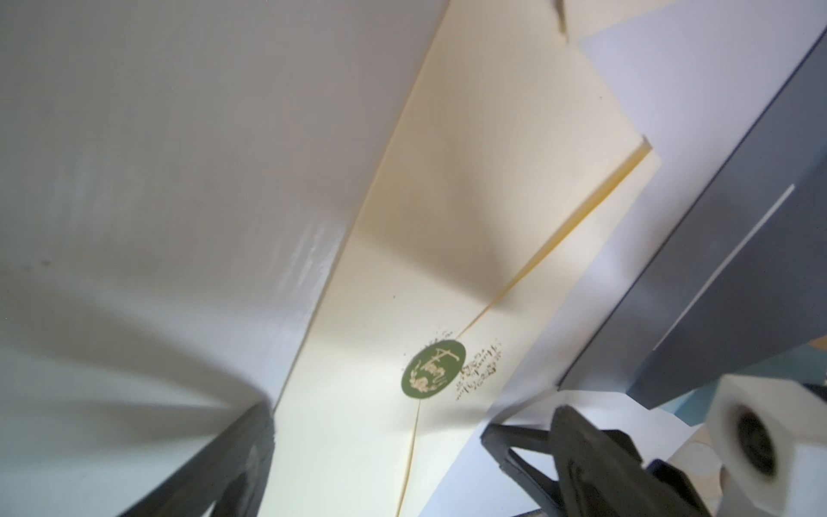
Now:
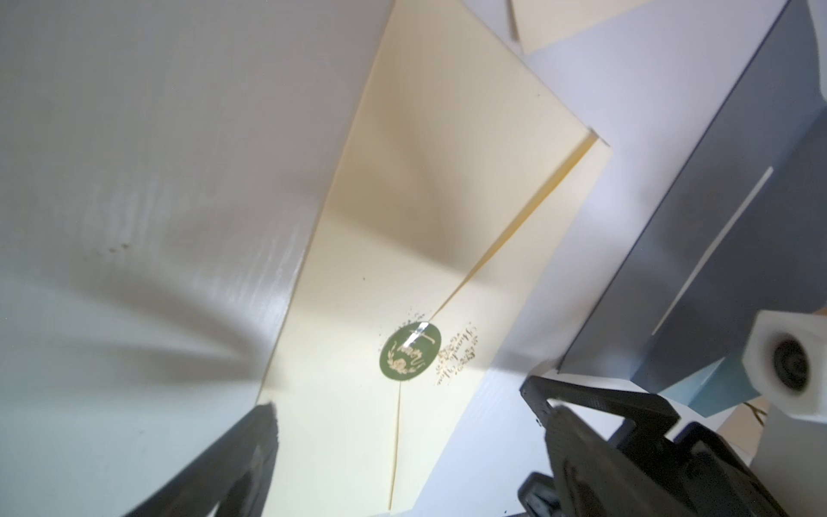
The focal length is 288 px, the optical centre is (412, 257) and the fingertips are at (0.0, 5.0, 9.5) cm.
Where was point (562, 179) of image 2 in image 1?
[607, 194]
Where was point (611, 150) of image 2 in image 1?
[661, 161]
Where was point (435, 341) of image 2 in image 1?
[459, 359]
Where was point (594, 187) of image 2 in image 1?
[636, 203]
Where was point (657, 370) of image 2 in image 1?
[650, 386]
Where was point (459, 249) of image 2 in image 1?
[491, 271]
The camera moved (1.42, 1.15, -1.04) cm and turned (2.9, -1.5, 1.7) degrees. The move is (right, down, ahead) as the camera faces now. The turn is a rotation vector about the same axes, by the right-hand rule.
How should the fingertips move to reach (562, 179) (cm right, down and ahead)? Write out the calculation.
In image 1: (607, 194)
Lens distortion: small
Corrected for the turn = (607, 194) rotated by (-2.9, 1.5, -1.7) degrees = (614, 202)
Shift in x = 614 − 562 = 52 px
Pixels from centre = 614 − 412 = 202 px
Depth = (focal length × move right − pixels from centre × move ahead) / shift = (288 × 1.42 − 202 × (-1.04)) / 52 = (408.96 − (-210.08)) / 52 = 619.04 / 52 = 11.9 cm
Right of the camera ≈ 6.2 cm
Down from the camera ≈ -3.0 cm
Offset = (right, down, depth) − fingertips = (6.2, -3.0, 11.9) − (0.0, 5.0, 9.5) = (6.2, -8.0, 2.4) cm
Between the fingers? no
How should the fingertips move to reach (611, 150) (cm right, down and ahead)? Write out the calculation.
In image 1: (661, 161)
Lens distortion: small
Corrected for the turn = (661, 161) rotated by (-2.9, 1.5, -1.7) degrees = (667, 167)
Shift in x = 667 − 611 = 56 px
Pixels from centre = 667 − 412 = 255 px
Depth = (focal length × move right − pixels from centre × move ahead) / shift = (288 × 1.42 − 255 × (-1.04)) / 56 = (408.96 − (-265.2)) / 56 = 674.16 / 56 = 12.0 cm
Right of the camera ≈ 8.3 cm
Down from the camera ≈ -4.2 cm
Offset = (right, down, depth) − fingertips = (8.3, -4.2, 12.0) − (0.0, 5.0, 9.5) = (8.3, -9.2, 2.5) cm
Between the fingers? no
